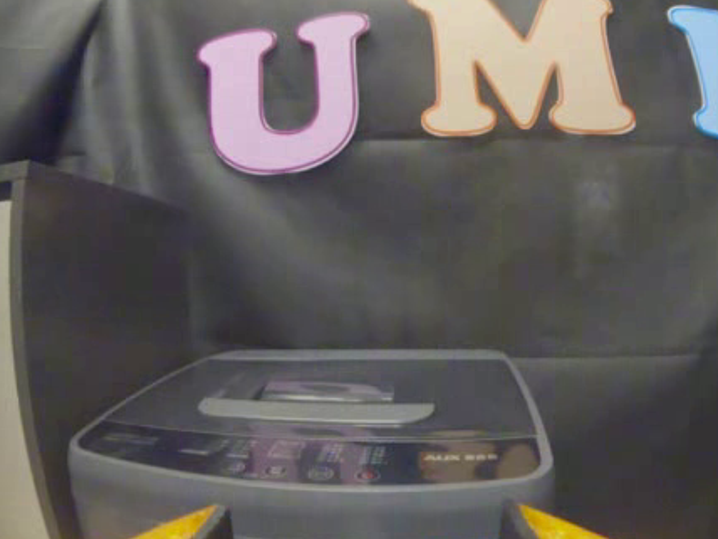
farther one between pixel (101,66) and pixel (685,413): Pixel (101,66)
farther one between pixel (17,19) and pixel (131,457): Pixel (17,19)
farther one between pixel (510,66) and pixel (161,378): Pixel (510,66)
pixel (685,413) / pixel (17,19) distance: 136.4 cm
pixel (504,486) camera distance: 32.2 cm
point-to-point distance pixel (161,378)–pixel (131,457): 21.4 cm
